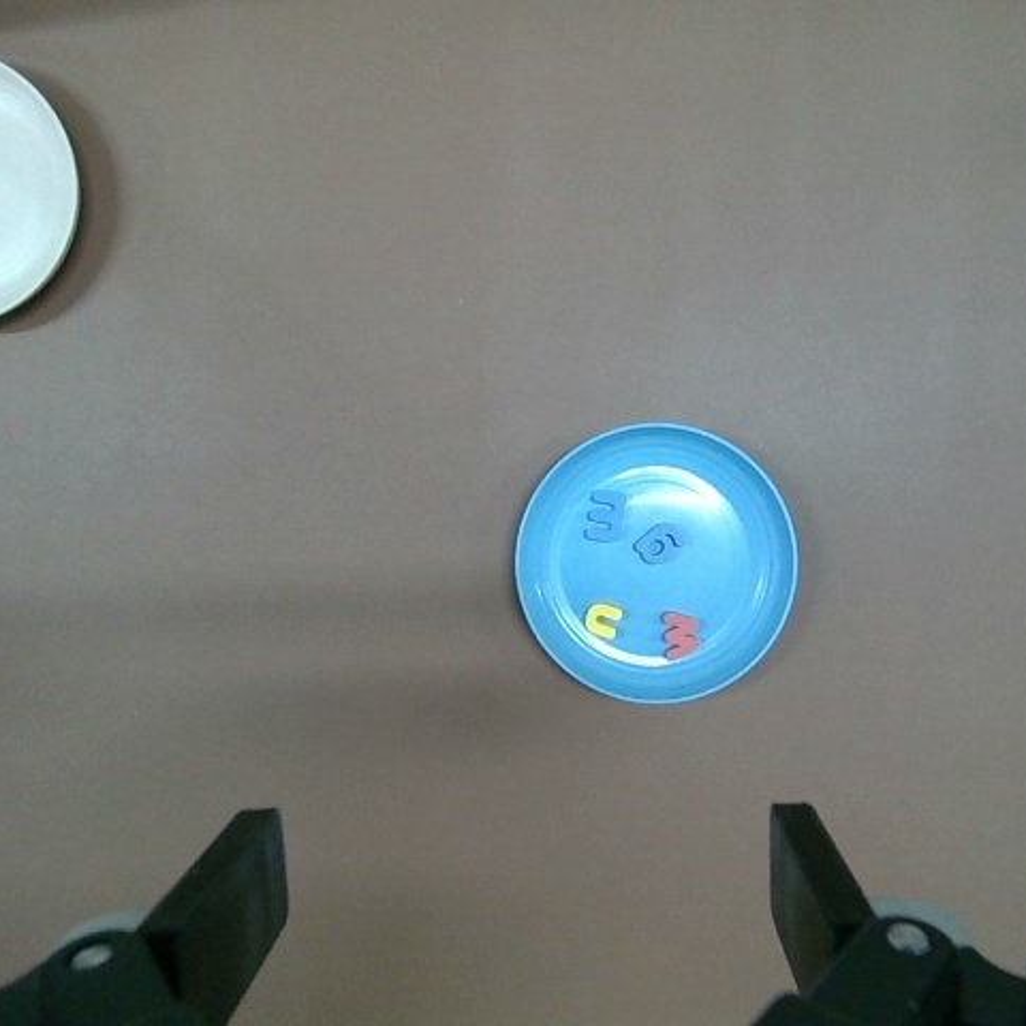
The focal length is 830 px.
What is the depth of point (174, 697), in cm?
62.3
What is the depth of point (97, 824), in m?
0.630
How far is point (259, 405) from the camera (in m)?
0.611
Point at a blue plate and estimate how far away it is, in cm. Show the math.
Location: (657, 546)
Endpoints: (516, 563), (796, 563)
Apparent size = 796 - 516 = 280 px
True size ≈ 19.6 cm
Distance from the camera = focal length · true size / apparent size = 830 · 19.6 / 280 = 58.1 cm
